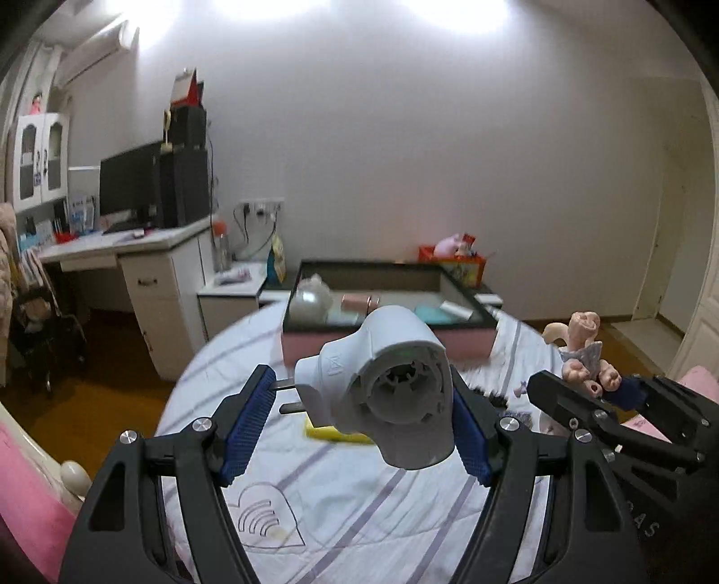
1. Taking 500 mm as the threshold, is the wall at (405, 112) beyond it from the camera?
Yes
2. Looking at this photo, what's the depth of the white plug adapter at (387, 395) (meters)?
0.091 m
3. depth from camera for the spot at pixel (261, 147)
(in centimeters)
120.4 cm
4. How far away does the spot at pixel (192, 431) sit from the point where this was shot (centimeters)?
6.7 cm
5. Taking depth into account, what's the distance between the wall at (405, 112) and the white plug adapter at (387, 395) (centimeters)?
147.2 cm
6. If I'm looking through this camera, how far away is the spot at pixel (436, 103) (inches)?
45.2 in
